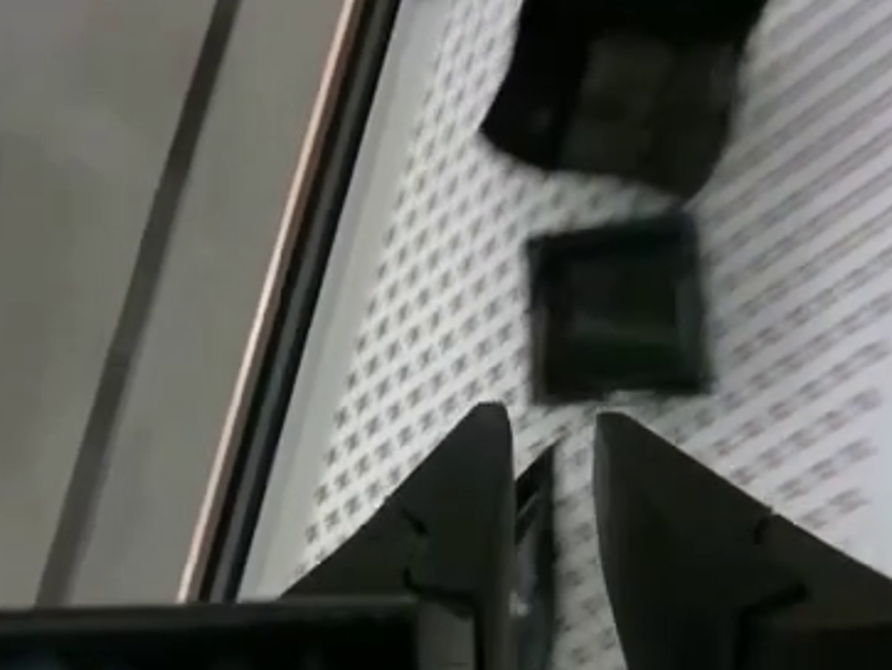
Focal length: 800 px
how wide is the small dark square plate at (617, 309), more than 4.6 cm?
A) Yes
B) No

A) Yes

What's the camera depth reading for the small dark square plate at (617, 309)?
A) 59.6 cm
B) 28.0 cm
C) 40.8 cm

B) 28.0 cm

